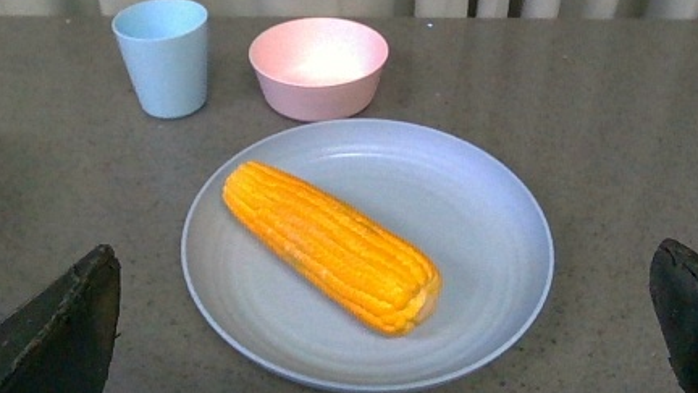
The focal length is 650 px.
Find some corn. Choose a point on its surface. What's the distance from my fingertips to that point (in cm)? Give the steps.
Where the fingertips would meet: pixel (380, 260), depth ≈ 10.0 cm
Corn: pixel (370, 270), depth ≈ 35.2 cm
Ahead = object depth - fingertip depth = 35.2 - 10.0 = 25.2 cm
Right of the fingertips ≈ 1.4 cm
Down from the fingertips ≈ 6.2 cm
Total distance = √(ahead² + right² + down²) = √(25.2² + 1.4² + 6.2²) = 26.0 cm
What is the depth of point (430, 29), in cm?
71.2
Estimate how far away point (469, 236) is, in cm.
42.8
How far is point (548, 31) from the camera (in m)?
0.708
